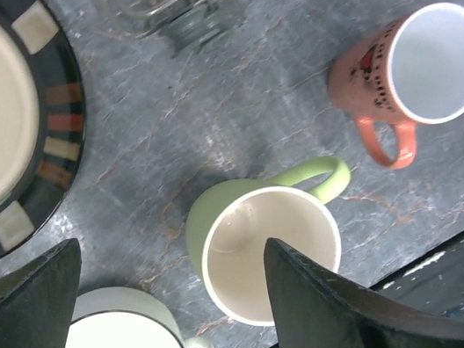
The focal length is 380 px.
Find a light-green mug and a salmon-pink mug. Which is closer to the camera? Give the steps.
Light-green mug: at (247, 211), depth ≈ 31.0 cm
Salmon-pink mug: at (408, 79), depth ≈ 25.8 cm
Depths: 25.8 < 31.0
Closer: salmon-pink mug
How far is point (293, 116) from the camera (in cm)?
30.6
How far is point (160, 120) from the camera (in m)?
0.291
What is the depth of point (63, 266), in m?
0.125
